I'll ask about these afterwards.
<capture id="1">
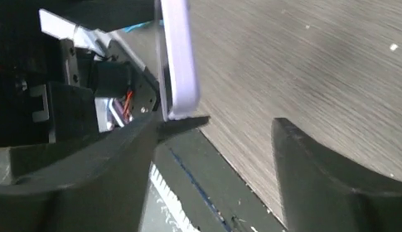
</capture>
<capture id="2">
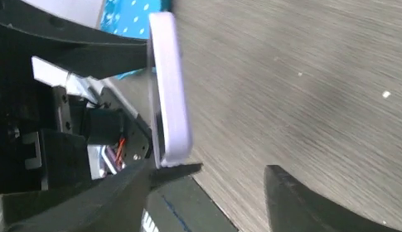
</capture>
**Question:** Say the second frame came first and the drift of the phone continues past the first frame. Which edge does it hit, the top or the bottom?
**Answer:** the top

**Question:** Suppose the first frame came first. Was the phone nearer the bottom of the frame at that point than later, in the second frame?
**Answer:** no

